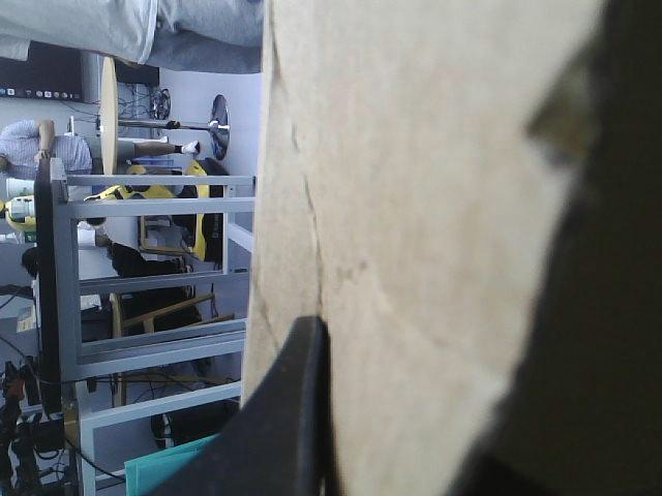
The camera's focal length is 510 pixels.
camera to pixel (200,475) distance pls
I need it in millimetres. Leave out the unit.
63
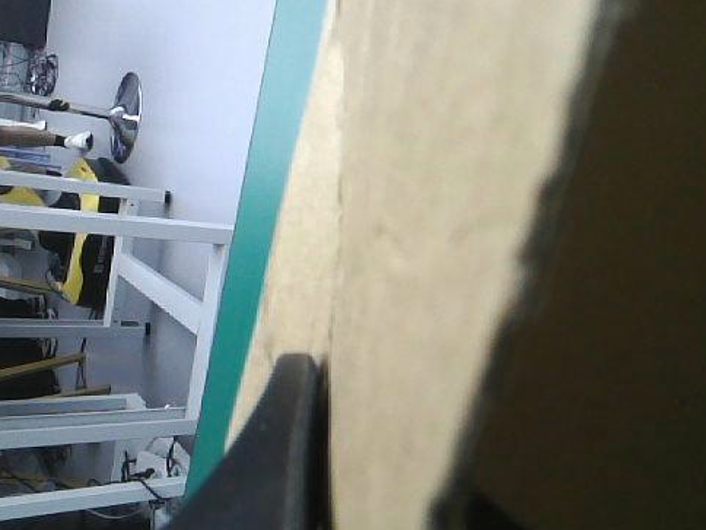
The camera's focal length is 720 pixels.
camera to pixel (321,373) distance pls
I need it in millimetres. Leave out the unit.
108
